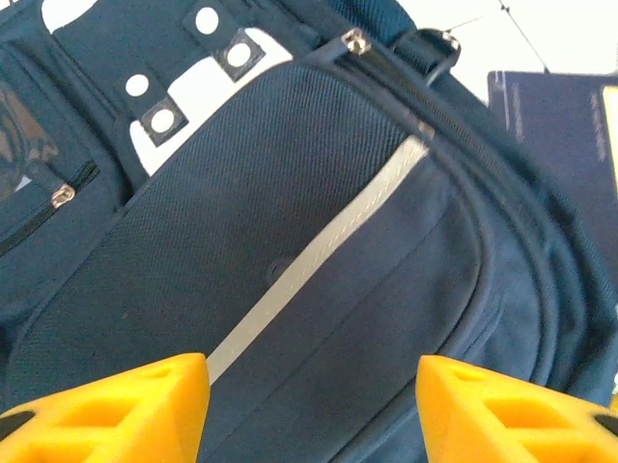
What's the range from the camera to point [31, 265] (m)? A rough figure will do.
~0.22 meters

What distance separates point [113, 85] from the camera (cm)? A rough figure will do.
~25 centimeters

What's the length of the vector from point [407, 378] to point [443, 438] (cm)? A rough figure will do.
~8 centimeters

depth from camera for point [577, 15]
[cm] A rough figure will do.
~32 centimeters

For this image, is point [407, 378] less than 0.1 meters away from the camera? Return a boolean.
False

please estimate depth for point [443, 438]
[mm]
~77 millimeters

